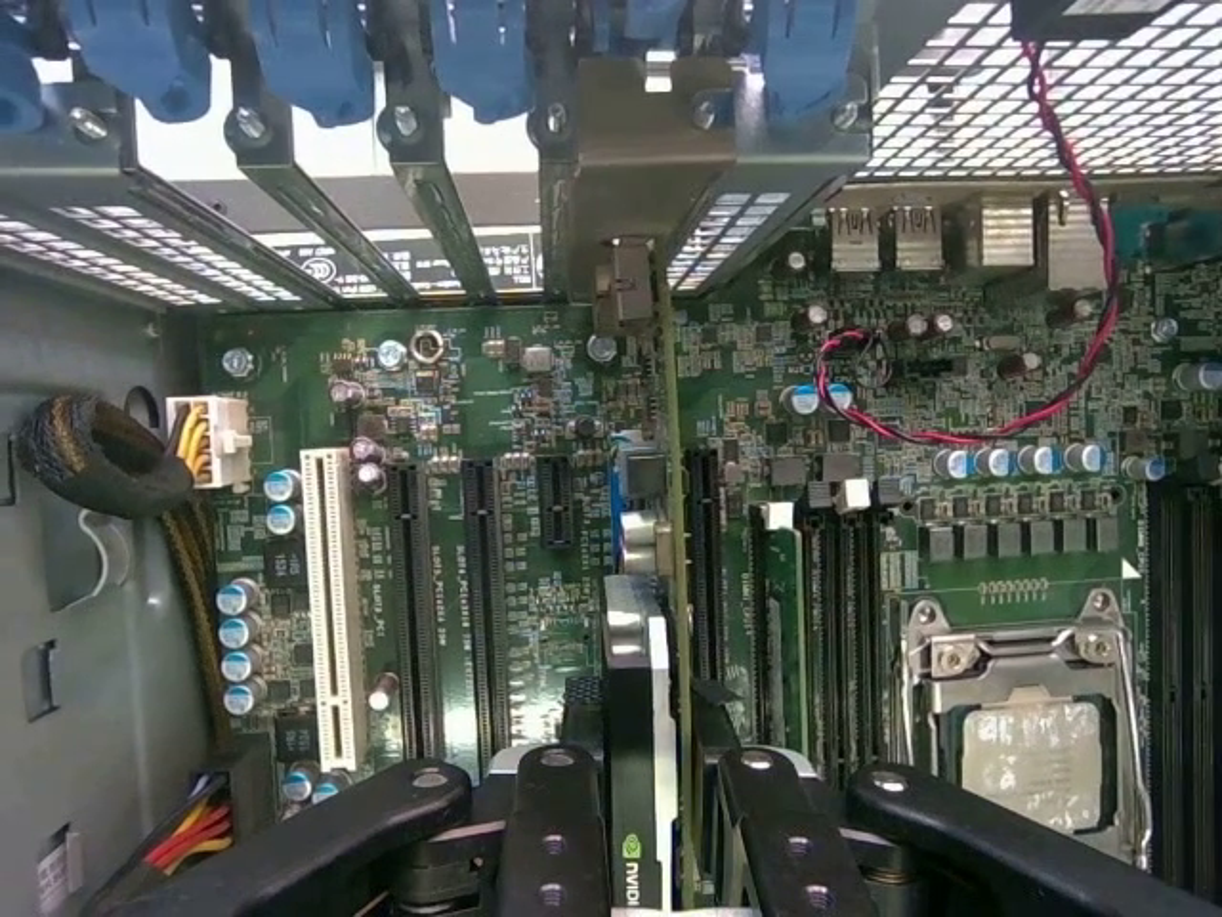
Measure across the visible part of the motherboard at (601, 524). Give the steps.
True size ≈ 27.7 cm
Edges: (216, 501), (1156, 558)
Apparent size = √((1156 − 216)² + (558 − 501)²) = 942 px
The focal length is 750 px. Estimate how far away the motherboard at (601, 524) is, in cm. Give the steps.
Depth = focal length × true size ÷ apparent size = 750 × 27.7 ÷ 942 = 22.1 cm
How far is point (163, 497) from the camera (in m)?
0.16
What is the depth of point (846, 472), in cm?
21.7
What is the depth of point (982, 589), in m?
0.22
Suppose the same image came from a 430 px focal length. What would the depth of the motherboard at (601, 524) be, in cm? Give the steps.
Depth = focal length × true size ÷ apparent size = 430 × 27.7 ÷ 942 = 12.6 cm
